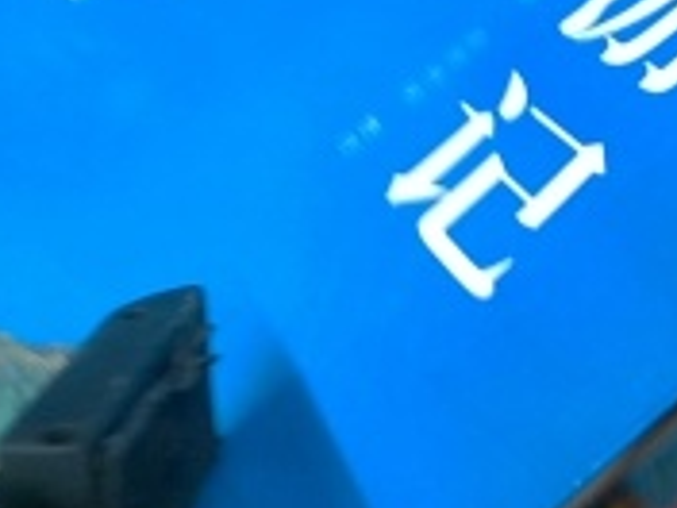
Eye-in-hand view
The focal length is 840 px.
> please estimate depth for the spot at (440, 132)
About 10.8 centimetres
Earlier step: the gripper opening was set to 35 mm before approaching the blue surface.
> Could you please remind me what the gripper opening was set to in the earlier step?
The gripper opening was set to 35 mm.
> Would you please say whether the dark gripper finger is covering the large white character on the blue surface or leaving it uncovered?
The large white character is left uncovered by the finger.
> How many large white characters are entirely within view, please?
One
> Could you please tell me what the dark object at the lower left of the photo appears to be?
A gripper finger
> i need the depth for the blue book seen at (351, 71)
About 12.2 centimetres
